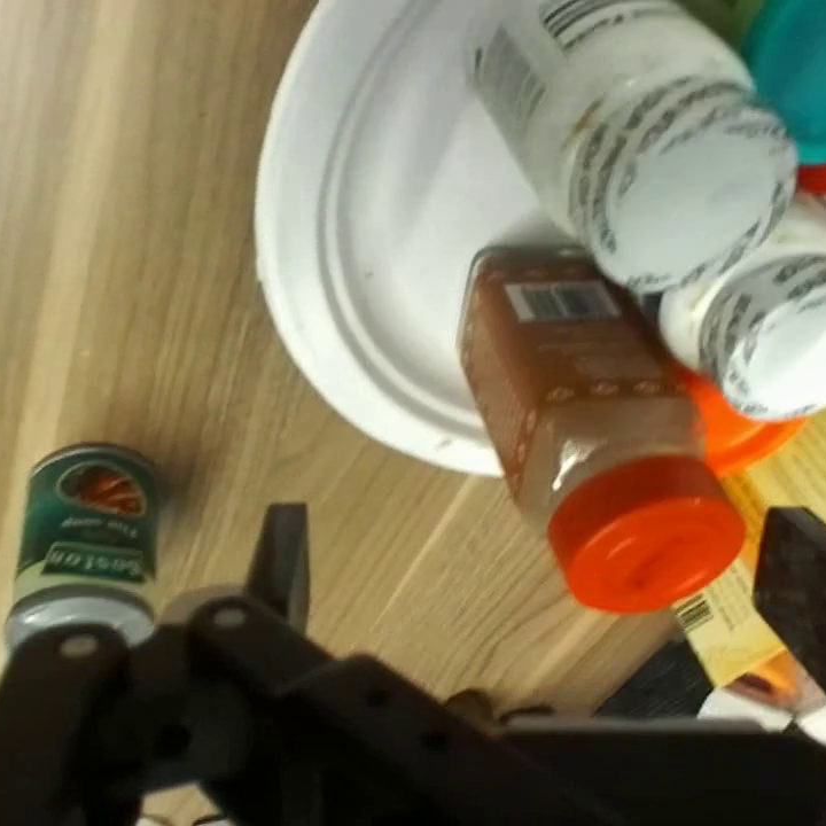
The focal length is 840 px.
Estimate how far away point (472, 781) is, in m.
0.078
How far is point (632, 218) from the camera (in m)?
0.163
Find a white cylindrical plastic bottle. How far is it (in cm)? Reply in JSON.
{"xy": [656, 156], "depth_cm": 15.5}
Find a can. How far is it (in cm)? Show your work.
Location: (91, 520)
Edge pixels: (20, 543), (155, 552)
Size in the image = √((155 - 20)² + (552 - 543)²) = 135 px
True size ≈ 4.1 cm
Distance from the camera = focal length × true size / size in the image = 840 × 4.1 / 135 = 25.5 cm
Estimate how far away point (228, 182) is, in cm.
22.9
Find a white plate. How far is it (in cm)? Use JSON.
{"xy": [391, 187], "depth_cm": 23.5}
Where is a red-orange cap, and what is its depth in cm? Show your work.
Location: (646, 531)
Edge pixels: (566, 575), (723, 493)
Size in the image = √((723 - 566)² + (575 - 493)²) = 177 px
True size ≈ 4.0 cm
Distance from the camera = focal length × true size / size in the image = 840 × 4.0 / 177 = 19.0 cm
